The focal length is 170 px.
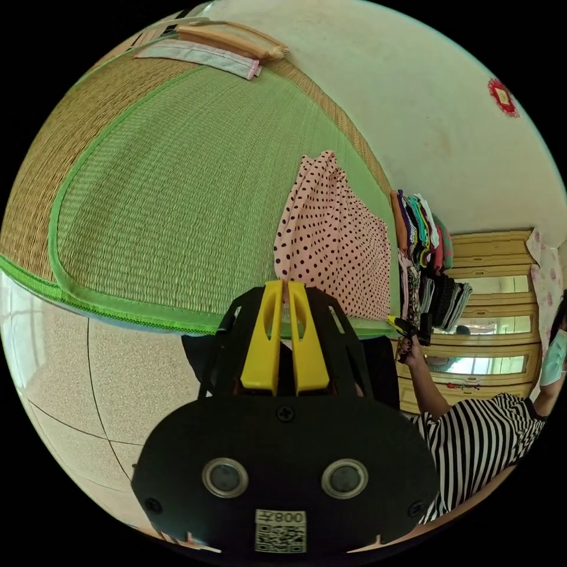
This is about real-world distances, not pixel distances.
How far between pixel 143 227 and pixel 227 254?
151 mm

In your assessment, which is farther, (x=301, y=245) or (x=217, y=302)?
(x=301, y=245)

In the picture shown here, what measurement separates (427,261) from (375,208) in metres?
0.953

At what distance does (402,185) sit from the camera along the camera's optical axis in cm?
127.3

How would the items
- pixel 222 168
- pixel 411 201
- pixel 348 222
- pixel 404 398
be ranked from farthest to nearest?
pixel 404 398 → pixel 411 201 → pixel 348 222 → pixel 222 168

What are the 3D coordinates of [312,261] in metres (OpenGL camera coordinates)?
(0.068, 0.068, -0.403)

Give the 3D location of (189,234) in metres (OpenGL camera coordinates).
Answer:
(-0.156, 0.088, -0.238)

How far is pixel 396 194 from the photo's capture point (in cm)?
117.9

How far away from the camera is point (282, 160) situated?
1.205 feet

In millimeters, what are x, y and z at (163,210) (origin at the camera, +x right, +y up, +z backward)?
(-193, 125, -205)

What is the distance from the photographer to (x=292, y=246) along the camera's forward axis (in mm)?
358

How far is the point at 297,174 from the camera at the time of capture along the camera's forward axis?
407 mm

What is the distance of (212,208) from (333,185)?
41.4 cm

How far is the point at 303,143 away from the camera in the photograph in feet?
1.401

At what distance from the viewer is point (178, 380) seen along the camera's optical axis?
2.758 feet

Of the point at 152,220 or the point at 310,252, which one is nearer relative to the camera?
the point at 152,220

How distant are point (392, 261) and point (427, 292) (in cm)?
97.7

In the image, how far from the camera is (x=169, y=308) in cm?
21.3

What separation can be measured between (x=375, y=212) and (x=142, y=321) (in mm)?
1103

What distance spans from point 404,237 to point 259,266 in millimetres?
1377

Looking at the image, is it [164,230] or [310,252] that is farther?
[310,252]

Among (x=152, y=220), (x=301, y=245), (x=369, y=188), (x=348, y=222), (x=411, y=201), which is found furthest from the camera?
(x=411, y=201)

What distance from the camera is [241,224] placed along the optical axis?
0.301 m
